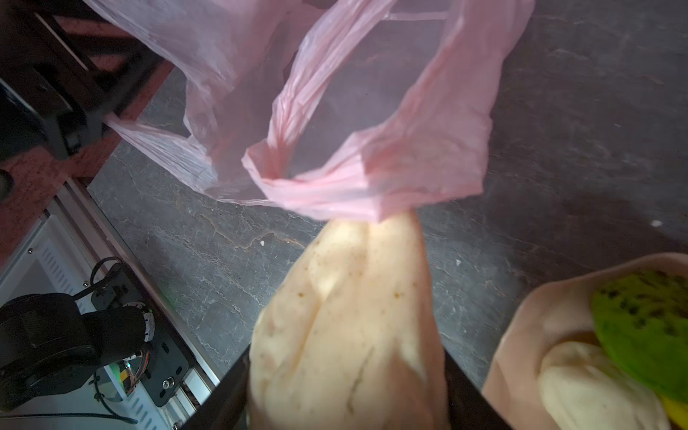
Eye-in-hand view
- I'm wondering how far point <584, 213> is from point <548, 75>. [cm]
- I get 15.2 cm.
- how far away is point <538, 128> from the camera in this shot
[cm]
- 27.2 cm from the camera.
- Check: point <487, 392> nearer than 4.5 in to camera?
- No
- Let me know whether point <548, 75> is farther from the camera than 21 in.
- No
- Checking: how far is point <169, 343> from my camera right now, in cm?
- It's about 32.5 cm away.
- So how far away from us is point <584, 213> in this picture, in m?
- About 0.248 m.
